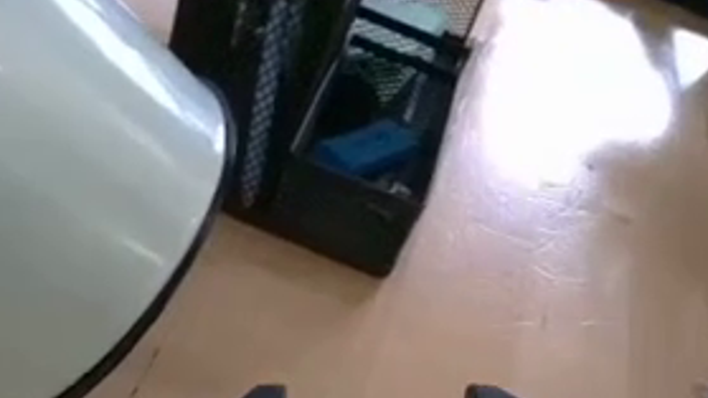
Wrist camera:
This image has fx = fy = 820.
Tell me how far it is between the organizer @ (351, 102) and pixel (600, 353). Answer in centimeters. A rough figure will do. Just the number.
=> 15
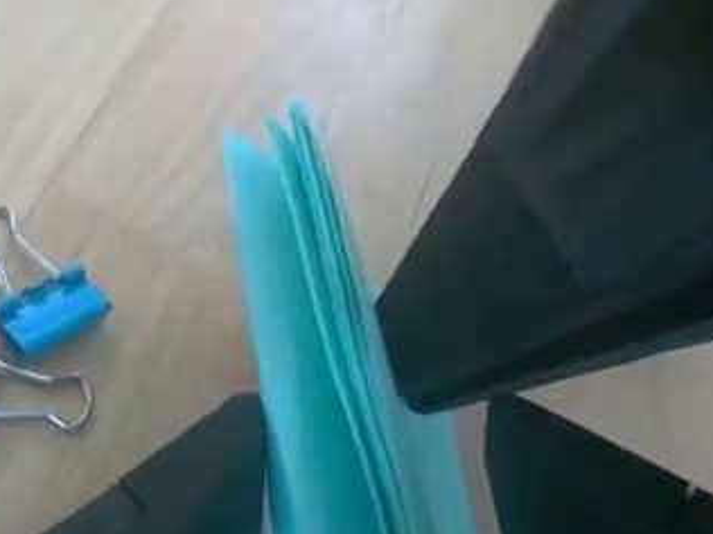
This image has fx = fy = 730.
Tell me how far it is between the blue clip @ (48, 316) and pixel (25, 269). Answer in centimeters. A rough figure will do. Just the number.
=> 1
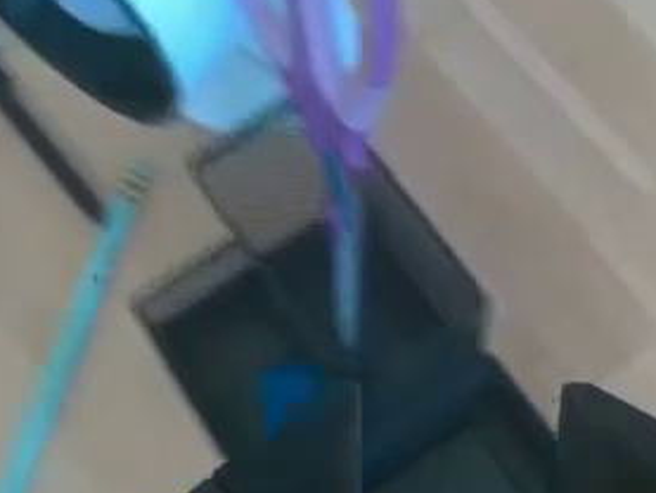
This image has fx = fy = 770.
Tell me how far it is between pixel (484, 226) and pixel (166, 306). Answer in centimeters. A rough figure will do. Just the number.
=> 15
